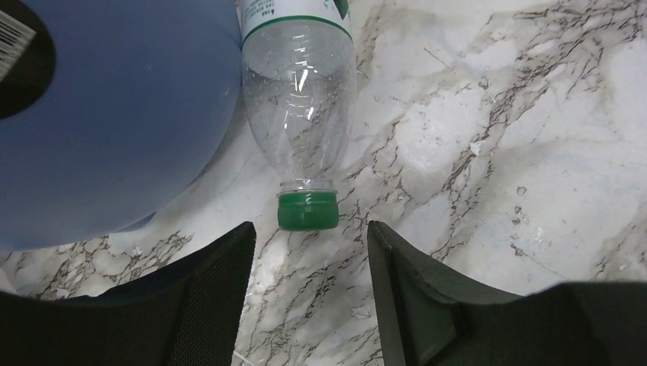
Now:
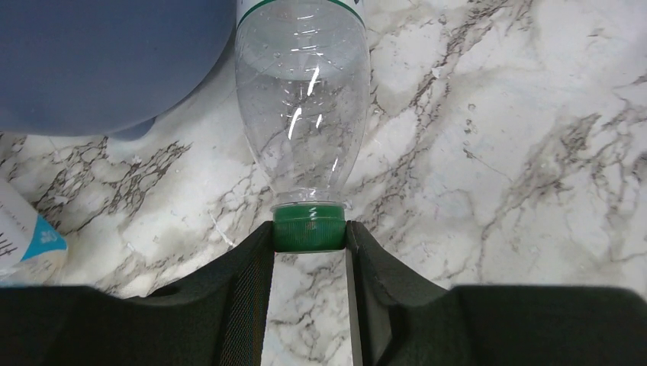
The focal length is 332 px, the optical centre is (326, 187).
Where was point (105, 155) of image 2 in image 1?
[107, 246]
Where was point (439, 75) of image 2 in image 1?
[480, 151]
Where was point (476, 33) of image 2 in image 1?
[527, 98]
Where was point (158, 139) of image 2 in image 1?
[159, 230]
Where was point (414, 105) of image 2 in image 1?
[448, 189]
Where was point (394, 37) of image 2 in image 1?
[424, 107]
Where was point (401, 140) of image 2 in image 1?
[431, 233]
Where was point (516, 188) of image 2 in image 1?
hidden
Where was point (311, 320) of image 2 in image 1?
out of view
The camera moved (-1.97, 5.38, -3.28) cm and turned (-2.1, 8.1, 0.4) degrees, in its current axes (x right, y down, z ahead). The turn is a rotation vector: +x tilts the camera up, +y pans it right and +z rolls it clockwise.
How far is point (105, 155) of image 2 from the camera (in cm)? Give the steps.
In image 1: (107, 246)
Lens distortion: small
Corrected for the turn = (107, 246) rotated by (2.1, -8.1, -0.4) degrees = (34, 241)
Parallax in y = 241 - 155 = 86 px
Pixels from centre = 241 - 187 = 54 px
Depth = (focal length * move down - pixels from centre * move ahead) / parallax = (332 * 5.38 - 54 * (-3.28)) / 86 = (1786.16 - (-177.12)) / 86 = 1963.28 / 86 = 22.8 cm
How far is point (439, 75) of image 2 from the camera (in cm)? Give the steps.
In image 1: (480, 151)
Lens distortion: small
Corrected for the turn = (480, 151) rotated by (2.1, -8.1, -0.4) degrees = (426, 140)
Parallax in y = 140 - 75 = 65 px
Pixels from centre = 140 - 187 = -47 px
Depth = (focal length * move down - pixels from centre * move ahead) / parallax = (332 * 5.38 - (-47) * (-3.28)) / 65 = (1786.16 - 154.16) / 65 = 1632 / 65 = 25.1 cm
